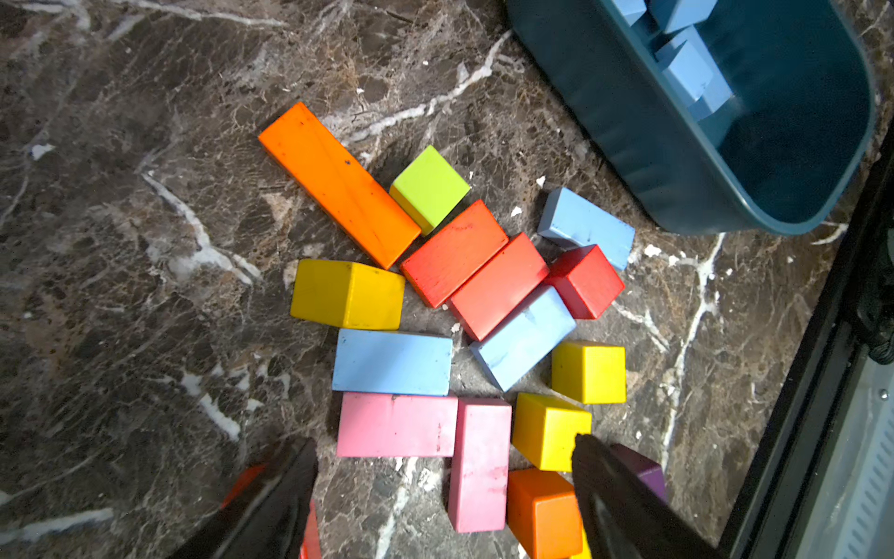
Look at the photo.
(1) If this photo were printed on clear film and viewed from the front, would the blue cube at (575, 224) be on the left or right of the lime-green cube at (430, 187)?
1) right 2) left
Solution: 1)
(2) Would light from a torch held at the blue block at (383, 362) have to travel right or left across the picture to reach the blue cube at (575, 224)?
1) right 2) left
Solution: 1)
